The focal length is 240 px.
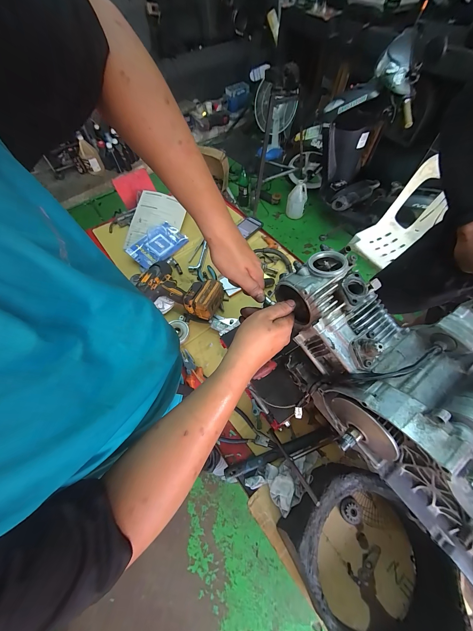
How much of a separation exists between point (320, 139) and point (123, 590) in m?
2.711

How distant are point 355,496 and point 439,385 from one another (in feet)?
1.223

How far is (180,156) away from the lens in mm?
299

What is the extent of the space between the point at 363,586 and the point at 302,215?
2182 mm

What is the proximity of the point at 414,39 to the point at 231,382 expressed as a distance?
6.922ft

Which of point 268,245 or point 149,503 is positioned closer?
point 149,503

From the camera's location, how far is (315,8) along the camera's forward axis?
1.832 m

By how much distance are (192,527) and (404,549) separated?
0.875 meters

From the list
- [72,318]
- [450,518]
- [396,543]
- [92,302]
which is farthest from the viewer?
[396,543]

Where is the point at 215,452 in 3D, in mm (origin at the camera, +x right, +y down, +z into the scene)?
(-97, 621, 1057)

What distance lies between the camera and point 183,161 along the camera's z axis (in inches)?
11.87

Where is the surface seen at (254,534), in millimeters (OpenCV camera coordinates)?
(75, 943, 992)

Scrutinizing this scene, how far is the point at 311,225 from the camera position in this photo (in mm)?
1988

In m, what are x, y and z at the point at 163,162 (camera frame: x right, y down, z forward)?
(-0.090, -0.187, 0.297)

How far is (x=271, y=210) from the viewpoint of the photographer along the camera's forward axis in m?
2.177

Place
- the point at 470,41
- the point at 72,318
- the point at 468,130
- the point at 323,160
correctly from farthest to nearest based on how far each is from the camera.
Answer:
the point at 323,160 > the point at 470,41 > the point at 468,130 > the point at 72,318

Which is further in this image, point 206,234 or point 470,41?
point 470,41

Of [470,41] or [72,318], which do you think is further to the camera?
[470,41]

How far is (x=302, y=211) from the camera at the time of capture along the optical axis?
2.032m

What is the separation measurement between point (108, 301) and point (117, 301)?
16 millimetres

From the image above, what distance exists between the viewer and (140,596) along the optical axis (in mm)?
883

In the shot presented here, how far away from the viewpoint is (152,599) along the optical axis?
0.885 meters

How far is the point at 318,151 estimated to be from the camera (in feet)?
6.134
